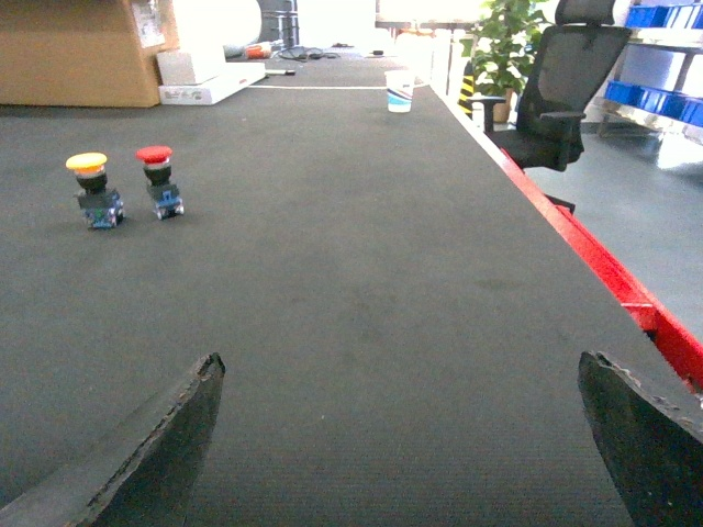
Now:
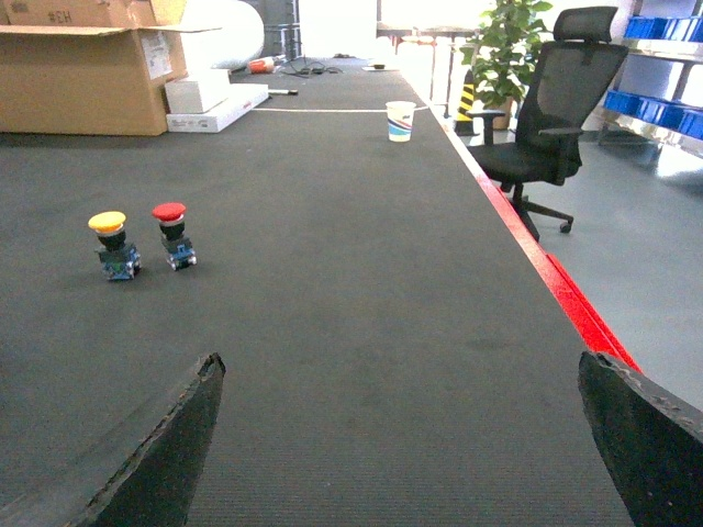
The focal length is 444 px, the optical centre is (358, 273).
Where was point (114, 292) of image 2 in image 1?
[94, 239]
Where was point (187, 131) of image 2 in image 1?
[180, 103]
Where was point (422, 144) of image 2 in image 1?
[423, 114]
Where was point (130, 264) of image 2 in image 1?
[112, 210]
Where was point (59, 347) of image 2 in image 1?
[30, 287]
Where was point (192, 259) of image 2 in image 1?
[180, 208]
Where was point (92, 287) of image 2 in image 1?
[71, 234]
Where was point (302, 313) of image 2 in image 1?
[296, 257]
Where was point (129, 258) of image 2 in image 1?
[110, 204]
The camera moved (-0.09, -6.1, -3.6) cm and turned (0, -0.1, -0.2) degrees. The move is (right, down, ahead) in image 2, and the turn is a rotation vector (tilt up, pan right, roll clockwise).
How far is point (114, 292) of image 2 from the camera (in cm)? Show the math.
Match in image 1: (94, 239)
Lens distortion: small
Without the rotation = (94, 239) rotated by (0, 0.1, 0.2) degrees = (95, 238)
Disparity in y = 238 - 292 = -54 px
Pixels from centre = 238 - 273 = -35 px
Depth = (focal length × move down - pixels from centre × move ahead) / disparity = (444 × (-6.1) - (-35) × (-3.6)) / (-54) = (-2708.4 - 126) / (-54) = -2834.4 / (-54) = 52.5 cm
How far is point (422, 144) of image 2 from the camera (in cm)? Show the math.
Match in image 1: (423, 114)
Lens distortion: small
Without the rotation = (423, 114) rotated by (0, 0.1, 0.2) degrees = (424, 114)
Disparity in y = 114 - 144 = -30 px
Pixels from centre = 114 - 273 = -159 px
Depth = (focal length × move down - pixels from centre × move ahead) / disparity = (444 × (-6.1) - (-159) × (-3.6)) / (-30) = (-2708.4 - 572.4) / (-30) = -3280.8 / (-30) = 109.4 cm
